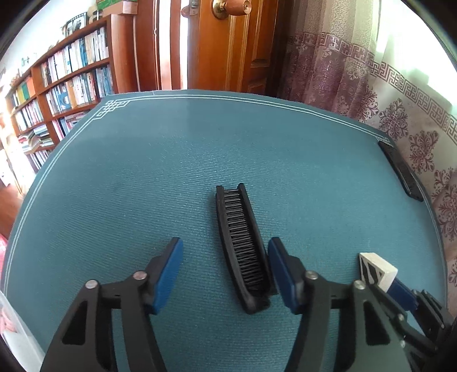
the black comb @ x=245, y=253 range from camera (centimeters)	12
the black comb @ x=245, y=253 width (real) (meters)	0.03
